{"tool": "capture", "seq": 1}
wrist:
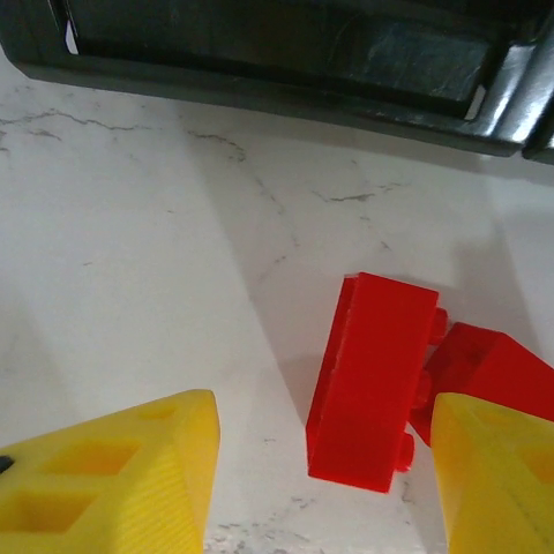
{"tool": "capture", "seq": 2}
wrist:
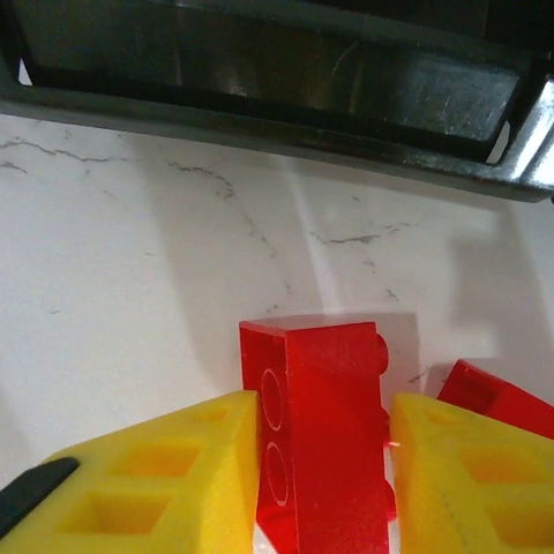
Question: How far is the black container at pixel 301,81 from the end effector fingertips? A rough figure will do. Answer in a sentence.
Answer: That's about 7 cm.

